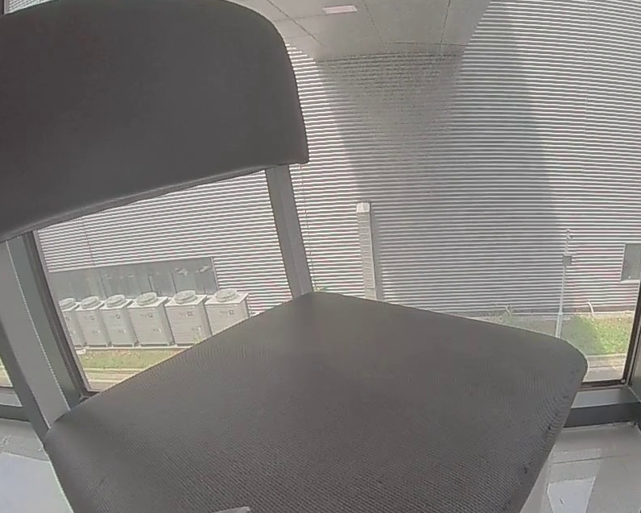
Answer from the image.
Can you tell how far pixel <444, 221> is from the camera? 75.9 cm.
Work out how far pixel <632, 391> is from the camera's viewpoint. 71.6 cm.
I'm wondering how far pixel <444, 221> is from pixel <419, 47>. 31.6 cm.
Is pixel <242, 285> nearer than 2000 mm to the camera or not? Yes.
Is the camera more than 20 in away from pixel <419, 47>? Yes.
